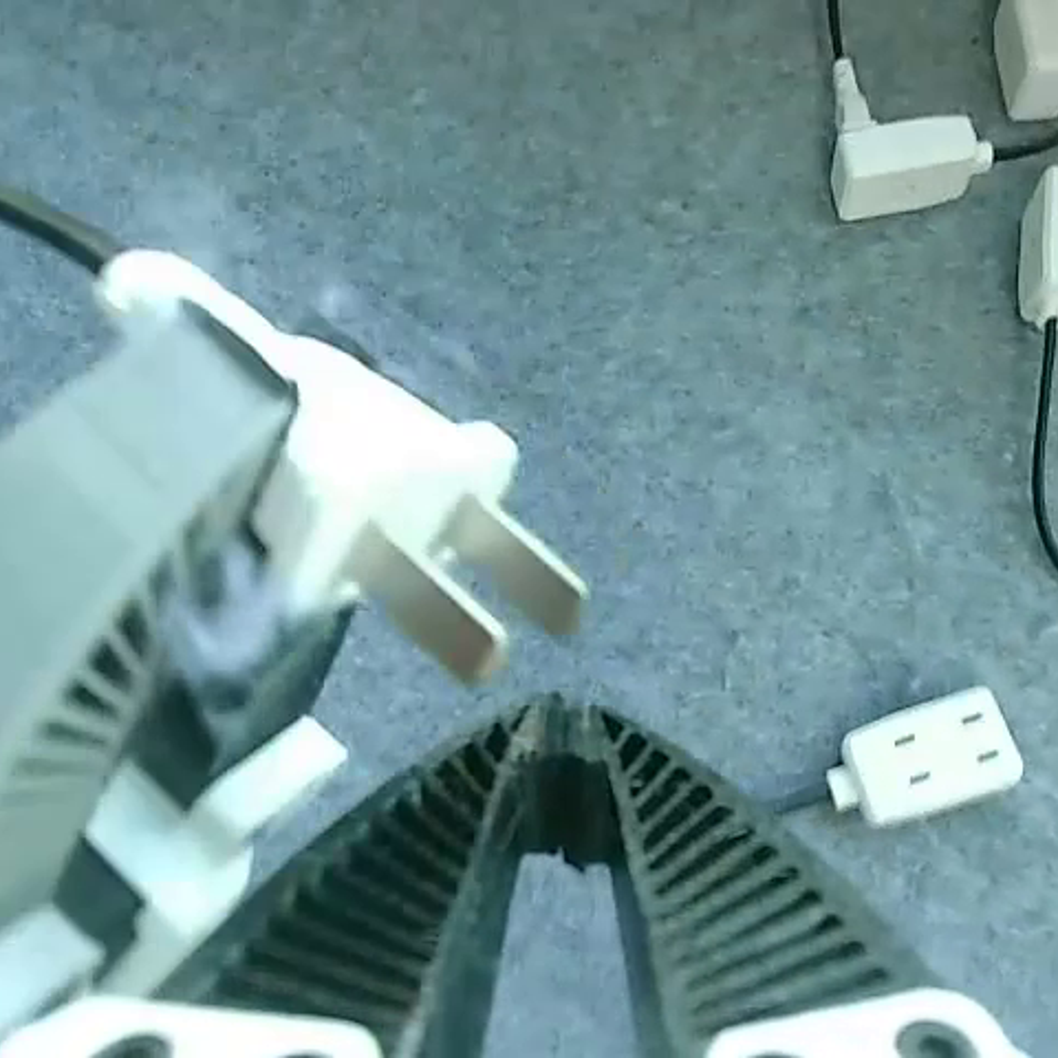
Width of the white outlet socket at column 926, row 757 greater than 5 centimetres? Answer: no
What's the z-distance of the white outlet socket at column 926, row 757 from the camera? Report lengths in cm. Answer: Approximately 30.6 centimetres.
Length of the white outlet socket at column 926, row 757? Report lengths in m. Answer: 0.058 metres end to end.
